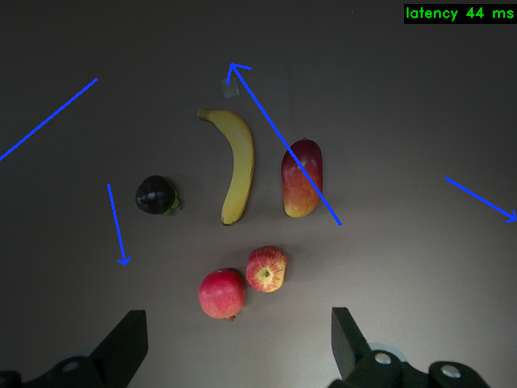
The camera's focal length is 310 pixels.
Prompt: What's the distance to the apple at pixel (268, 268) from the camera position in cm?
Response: 48.1

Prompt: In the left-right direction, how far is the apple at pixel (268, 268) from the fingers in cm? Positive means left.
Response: -2.0

